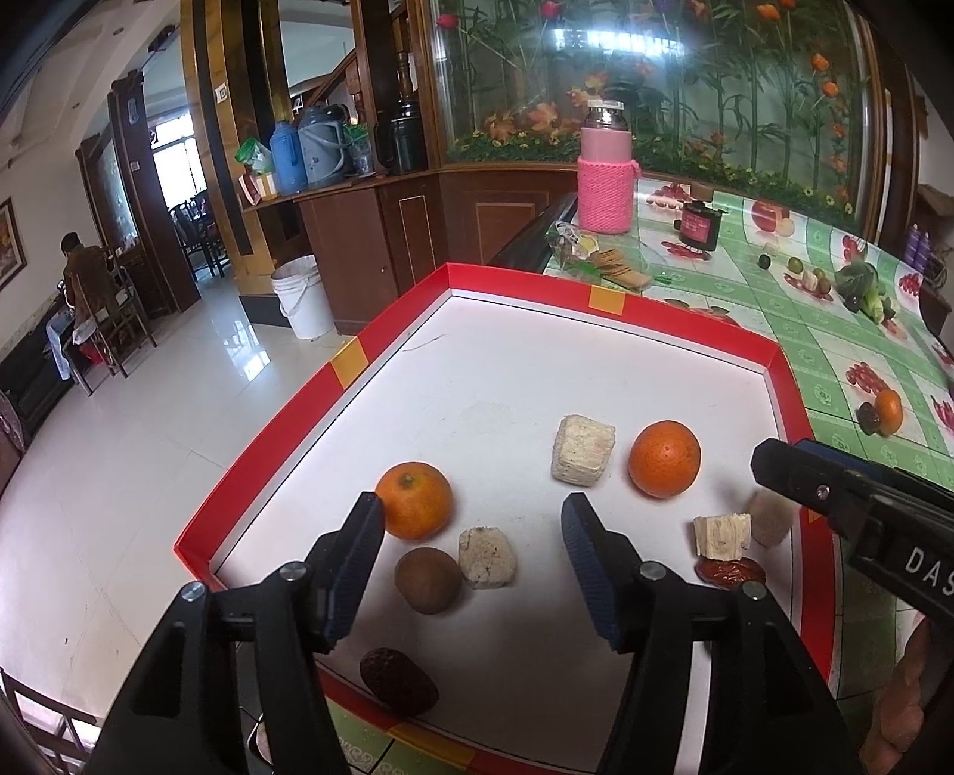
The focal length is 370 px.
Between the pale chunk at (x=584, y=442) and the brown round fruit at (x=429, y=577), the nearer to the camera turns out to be the brown round fruit.
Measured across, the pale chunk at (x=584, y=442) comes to 0.023 m.
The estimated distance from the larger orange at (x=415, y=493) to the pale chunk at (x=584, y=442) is 0.067 m.
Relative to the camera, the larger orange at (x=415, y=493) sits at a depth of 0.127 m.
